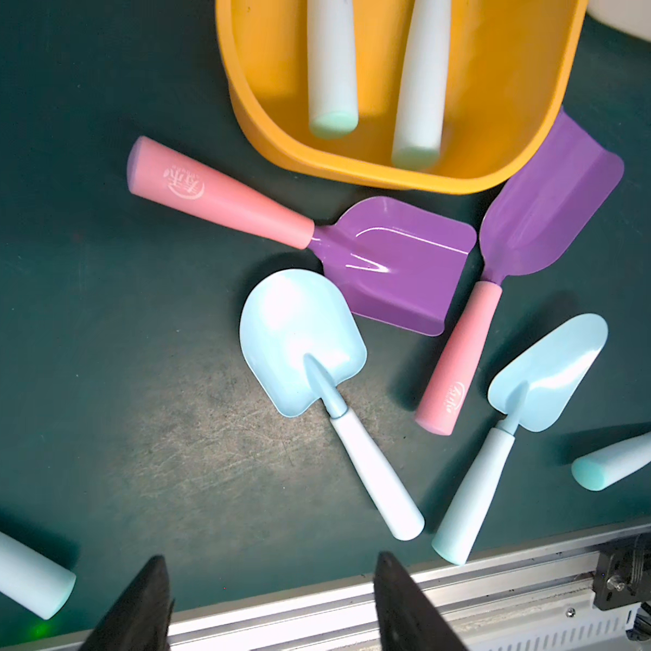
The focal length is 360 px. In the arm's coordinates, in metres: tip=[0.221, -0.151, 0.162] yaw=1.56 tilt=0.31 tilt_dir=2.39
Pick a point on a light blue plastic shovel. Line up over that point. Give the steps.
Light blue plastic shovel: at (533, 387)
Spot straight below the gripper: (224, 367)
Offset right in the image: about 0.238 m
Offset up in the image: about -0.029 m
Image right, in the arm's axes = (cos(yaw), sin(yaw)) = (cos(1.56), sin(1.56)) = (0.011, 1.000)
Image up, in the arm's axes = (-sin(yaw), cos(yaw)) = (-1.000, 0.011)
Move = offset right * image right + offset up * image up = 0.238 * (0.011, 1.000) + (-0.029) * (-1.000, 0.011) = (0.032, 0.238) m
New position = tip + move = (0.221, -0.151) + (0.032, 0.238) = (0.253, 0.087) m
Length of the move = sqrt(0.032^2 + 0.238^2) = 0.240 m
Lined up to begin with (within 0.02 m)? 0.240 >= 0.02, so no
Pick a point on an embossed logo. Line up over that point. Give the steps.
Embossed logo: at (186, 184)
Spot straight below the gripper: (224, 367)
Offset right in the image: about -0.019 m
Offset up in the image: about 0.100 m
Image right, in the arm's axes = (cos(yaw), sin(yaw)) = (cos(1.56), sin(1.56)) = (0.011, 1.000)
Image up, in the arm's axes = (-sin(yaw), cos(yaw)) = (-1.000, 0.011)
Move = offset right * image right + offset up * image up = -0.019 * (0.011, 1.000) + 0.100 * (-1.000, 0.011) = (-0.100, -0.018) m
New position = tip + move = (0.221, -0.151) + (-0.100, -0.018) = (0.121, -0.169) m
Length of the move = sqrt((-0.100)^2 + (-0.018)^2) = 0.102 m
Lined up to begin with (within 0.02 m)? 0.102 >= 0.02, so no
